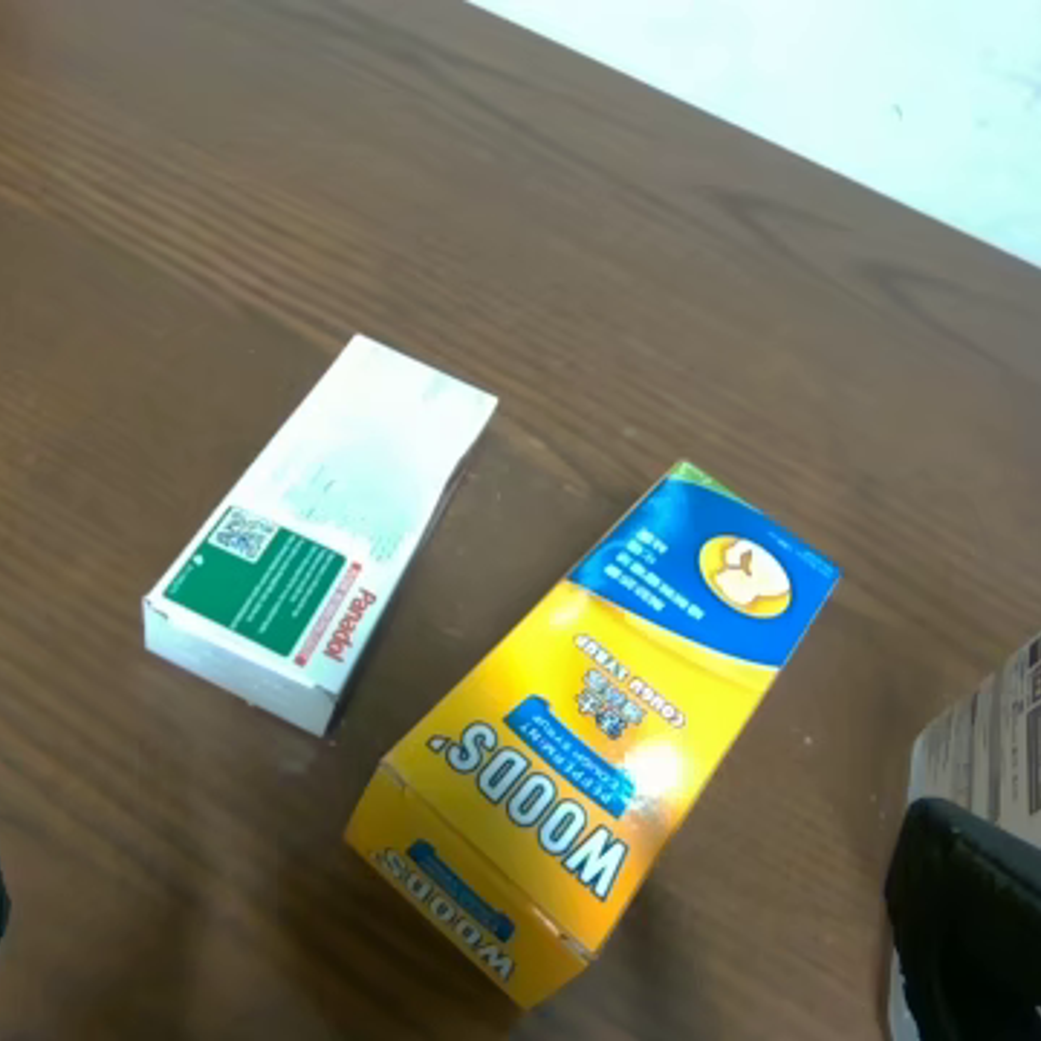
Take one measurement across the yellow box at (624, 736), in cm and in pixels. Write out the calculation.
True size ≈ 5.5 cm
Endpoints: (512, 630), (693, 801)
Size in pixels = sqrt((693 - 512)^2 + (801 - 630)^2) = 249 px
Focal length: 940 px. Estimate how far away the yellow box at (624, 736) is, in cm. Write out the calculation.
Depth = focal length * true size / size in pixels = 940 * 5.5 / 249 = 20.8 cm
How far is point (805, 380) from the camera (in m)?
0.395
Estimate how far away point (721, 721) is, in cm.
22.0
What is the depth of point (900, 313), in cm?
45.3
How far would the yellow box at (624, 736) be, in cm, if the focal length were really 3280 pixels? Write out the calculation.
Depth = focal length * true size / size in pixels = 3280 * 5.5 / 249 = 72.4 cm
